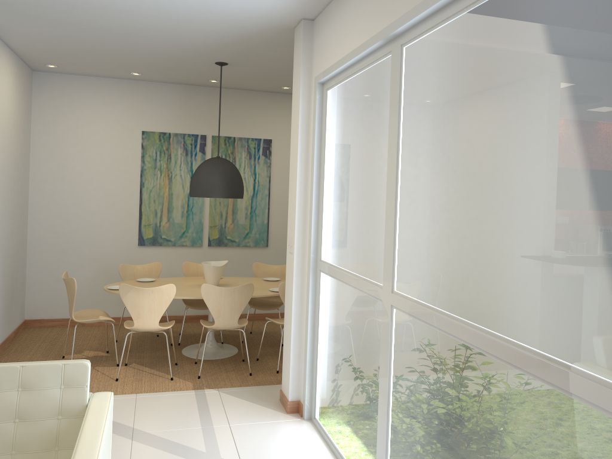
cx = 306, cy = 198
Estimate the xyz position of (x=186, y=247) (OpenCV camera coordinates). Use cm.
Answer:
(-161, 66, 710)

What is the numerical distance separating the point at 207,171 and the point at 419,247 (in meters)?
3.48

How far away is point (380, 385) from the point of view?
2.94 metres

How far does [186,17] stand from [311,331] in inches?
108

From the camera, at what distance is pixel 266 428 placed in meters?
3.98

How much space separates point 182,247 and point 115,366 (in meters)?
2.10

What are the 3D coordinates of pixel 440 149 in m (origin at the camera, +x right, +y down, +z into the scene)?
(0.62, -0.23, 2.43)

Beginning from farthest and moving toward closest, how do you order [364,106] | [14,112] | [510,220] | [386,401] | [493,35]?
[14,112]
[364,106]
[386,401]
[493,35]
[510,220]

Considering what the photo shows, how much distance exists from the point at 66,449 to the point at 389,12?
270cm

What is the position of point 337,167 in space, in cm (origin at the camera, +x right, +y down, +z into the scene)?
(23, -22, 379)

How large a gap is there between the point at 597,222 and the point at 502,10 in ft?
3.03

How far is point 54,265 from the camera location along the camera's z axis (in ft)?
21.8

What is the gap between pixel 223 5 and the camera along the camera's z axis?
13.3 feet

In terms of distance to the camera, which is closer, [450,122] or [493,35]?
[493,35]

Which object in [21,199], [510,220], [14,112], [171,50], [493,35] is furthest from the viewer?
[21,199]

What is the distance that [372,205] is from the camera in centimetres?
317

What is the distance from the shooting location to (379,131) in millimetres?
3106

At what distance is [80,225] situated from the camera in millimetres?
6736

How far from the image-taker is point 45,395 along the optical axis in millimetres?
2473

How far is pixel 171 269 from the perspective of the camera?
7050 millimetres

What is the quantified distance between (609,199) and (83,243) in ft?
21.1

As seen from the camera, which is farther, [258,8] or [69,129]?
[69,129]

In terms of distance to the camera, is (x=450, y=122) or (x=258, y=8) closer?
(x=450, y=122)
